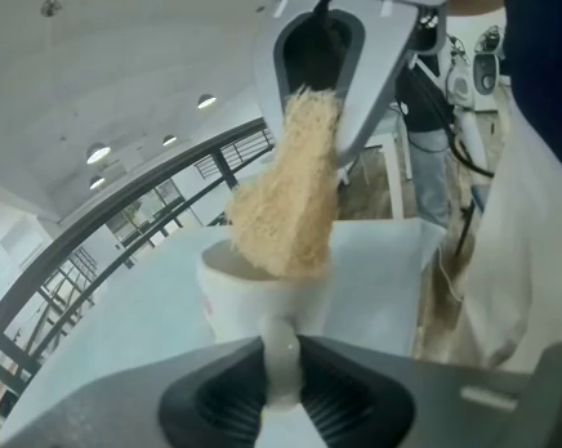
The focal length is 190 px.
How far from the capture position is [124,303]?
0.384 metres

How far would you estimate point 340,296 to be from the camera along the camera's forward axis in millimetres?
191

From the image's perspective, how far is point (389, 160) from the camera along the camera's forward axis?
83.2 centimetres

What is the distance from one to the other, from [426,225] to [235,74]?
6486 mm

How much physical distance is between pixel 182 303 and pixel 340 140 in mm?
336

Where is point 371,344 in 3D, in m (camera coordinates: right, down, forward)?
(0.077, 0.099, 0.136)

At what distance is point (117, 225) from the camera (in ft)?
16.043

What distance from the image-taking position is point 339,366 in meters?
0.067

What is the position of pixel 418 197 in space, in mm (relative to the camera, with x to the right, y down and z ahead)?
(909, -191, 1153)

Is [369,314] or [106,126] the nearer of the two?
[369,314]

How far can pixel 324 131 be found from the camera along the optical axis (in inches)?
3.28

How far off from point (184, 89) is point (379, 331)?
6.270 m

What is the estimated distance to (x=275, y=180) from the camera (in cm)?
9.3

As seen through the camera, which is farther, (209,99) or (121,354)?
(209,99)

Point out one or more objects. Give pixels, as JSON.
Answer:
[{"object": "white cup", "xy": [241, 303]}]

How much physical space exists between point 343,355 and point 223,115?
22.207 ft

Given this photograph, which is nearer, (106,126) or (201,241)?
(201,241)

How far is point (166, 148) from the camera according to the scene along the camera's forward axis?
18.607ft
